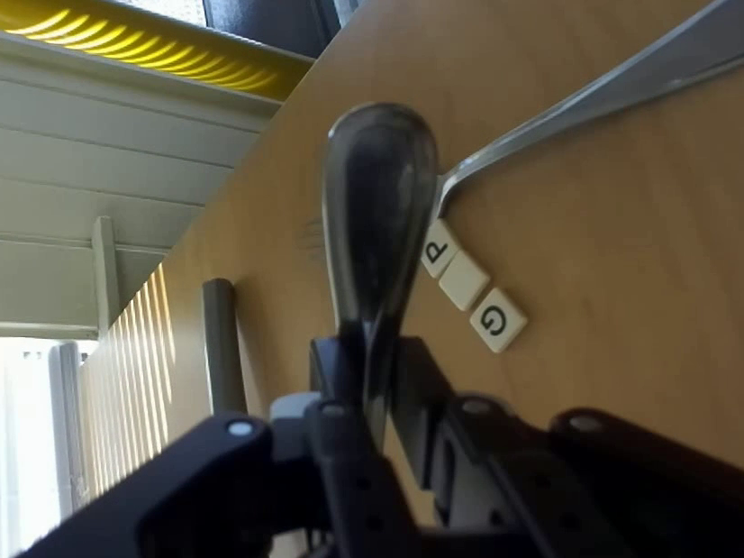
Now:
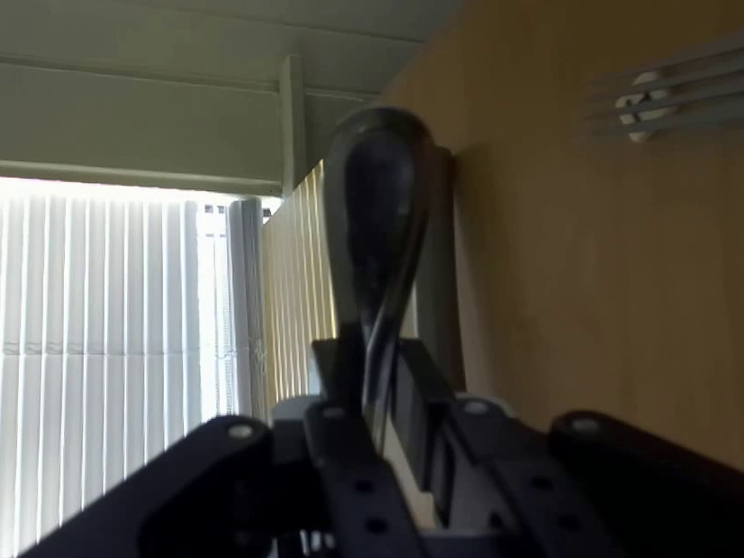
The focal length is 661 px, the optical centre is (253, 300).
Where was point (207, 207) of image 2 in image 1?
[25, 354]
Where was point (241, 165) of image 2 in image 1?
[57, 312]
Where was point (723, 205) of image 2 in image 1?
hidden
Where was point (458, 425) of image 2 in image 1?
on the gripper
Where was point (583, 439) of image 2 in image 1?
on the gripper
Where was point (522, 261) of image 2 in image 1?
[287, 358]
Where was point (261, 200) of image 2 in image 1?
[78, 344]
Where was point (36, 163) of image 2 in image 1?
out of view
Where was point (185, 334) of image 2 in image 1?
[4, 479]
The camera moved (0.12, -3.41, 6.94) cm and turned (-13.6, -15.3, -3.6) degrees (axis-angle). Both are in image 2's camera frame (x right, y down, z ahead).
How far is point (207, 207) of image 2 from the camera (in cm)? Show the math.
In image 1: (25, 354)
Lens distortion: small
With the camera's turn undone = (25, 354) rotated by (13.6, 15.3, 3.6) degrees = (211, 188)
Disparity in y = 188 - 207 = -19 px
Pixels from centre = 188 - 300 = -112 px
Depth = (focal length · move down - pixels from centre · move ahead) / disparity = (661 · (-3.41) - (-112) · 6.94) / (-19) = (-2254.01 - (-777.28)) / (-19) = -1476.73 / (-19) = 77.7 cm
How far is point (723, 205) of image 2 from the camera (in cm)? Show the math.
In image 1: hidden, so can't triangulate
Depth by eye ≈ 20.6 cm
